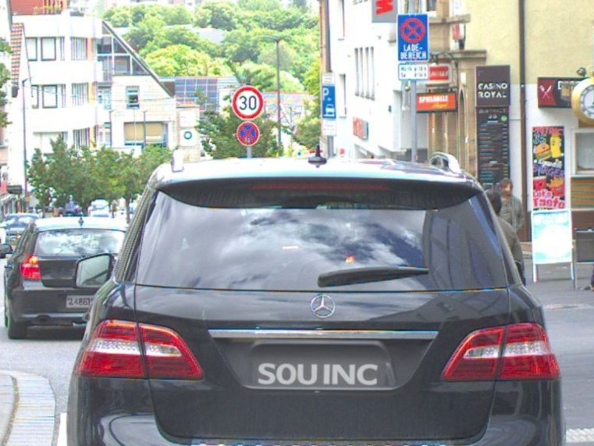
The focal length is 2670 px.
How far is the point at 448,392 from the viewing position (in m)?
9.59

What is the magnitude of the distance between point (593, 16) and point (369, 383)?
44067 mm

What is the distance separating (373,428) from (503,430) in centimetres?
47

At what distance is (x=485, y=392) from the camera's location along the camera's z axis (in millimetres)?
9600

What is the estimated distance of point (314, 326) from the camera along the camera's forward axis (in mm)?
9600

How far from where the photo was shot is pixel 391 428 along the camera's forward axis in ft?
31.5

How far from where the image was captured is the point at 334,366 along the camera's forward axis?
963cm

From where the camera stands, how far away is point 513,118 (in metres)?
53.0

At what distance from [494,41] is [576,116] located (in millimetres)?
2208

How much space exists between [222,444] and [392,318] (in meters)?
0.76

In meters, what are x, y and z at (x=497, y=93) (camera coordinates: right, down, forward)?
(3.98, -2.55, 53.06)

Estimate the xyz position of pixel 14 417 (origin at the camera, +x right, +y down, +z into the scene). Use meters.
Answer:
(-2.05, 1.40, 19.37)

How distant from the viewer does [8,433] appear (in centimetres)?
1775

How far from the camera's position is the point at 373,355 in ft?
31.6

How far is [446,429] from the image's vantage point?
9525 millimetres

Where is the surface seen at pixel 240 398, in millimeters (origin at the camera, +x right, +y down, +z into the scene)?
(-204, 629, 9642)
